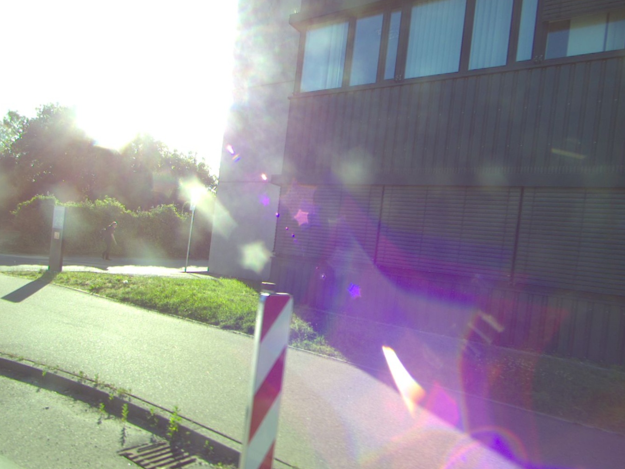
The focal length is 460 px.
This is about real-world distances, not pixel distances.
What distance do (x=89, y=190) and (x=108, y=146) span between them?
8.84 meters

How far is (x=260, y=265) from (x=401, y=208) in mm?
8775

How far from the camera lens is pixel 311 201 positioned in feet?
32.4

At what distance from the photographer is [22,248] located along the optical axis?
21.0 meters

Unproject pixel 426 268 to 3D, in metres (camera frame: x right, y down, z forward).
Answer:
(2.06, 0.60, 8.23)

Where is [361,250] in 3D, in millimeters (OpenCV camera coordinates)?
(970, 314, 9068)

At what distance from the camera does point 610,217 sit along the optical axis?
6786 mm

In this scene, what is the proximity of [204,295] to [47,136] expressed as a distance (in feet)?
192

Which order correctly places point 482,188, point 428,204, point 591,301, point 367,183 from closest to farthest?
1. point 591,301
2. point 482,188
3. point 428,204
4. point 367,183

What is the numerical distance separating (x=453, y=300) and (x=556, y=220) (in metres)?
2.06

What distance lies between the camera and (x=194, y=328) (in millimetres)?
7578

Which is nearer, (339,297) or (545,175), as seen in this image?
(545,175)

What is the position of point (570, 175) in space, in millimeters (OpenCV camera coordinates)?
(3940, -851, 7088)

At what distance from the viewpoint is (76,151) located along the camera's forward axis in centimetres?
5607

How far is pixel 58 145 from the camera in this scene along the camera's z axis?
179 ft

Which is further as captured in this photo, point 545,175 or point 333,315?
point 333,315

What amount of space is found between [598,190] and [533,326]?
2.21 m

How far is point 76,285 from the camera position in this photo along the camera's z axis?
36.1 feet

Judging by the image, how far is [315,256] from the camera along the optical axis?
9.71m

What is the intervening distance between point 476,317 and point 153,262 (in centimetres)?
1914

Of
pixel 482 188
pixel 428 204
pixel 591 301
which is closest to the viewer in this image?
pixel 591 301

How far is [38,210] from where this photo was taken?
21386 millimetres

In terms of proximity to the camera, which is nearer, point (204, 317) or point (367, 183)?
point (204, 317)
